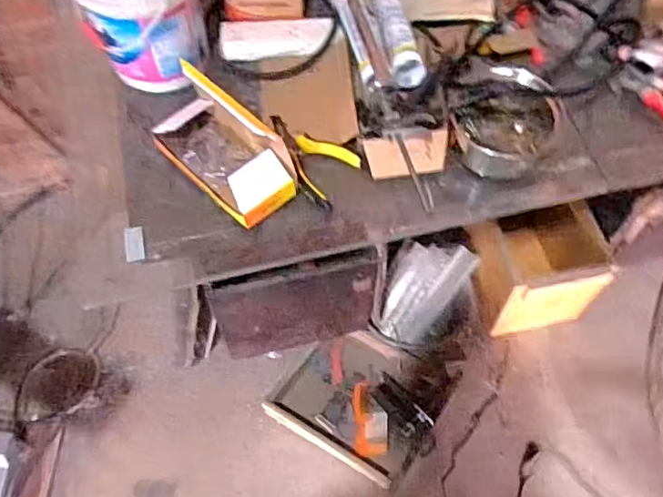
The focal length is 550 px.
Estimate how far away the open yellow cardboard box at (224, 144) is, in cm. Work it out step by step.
Edges: (181, 60), (250, 228)
Actual size across the view ≈ 24.7 cm
Size in pixels = √((250 − 181)² + (228 − 60)²) = 182 px
Depth = focal length × actual size / size in pixels = 550 × 24.7 / 182 = 74.6 cm
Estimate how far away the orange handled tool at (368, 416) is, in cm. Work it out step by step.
Edges: (365, 383), (370, 457)
Actual size across the view ≈ 19.5 cm
Size in pixels = √((370 − 365)² + (457 − 383)²) = 74 px
Depth = focal length × actual size / size in pixels = 550 × 19.5 / 74 = 144.9 cm
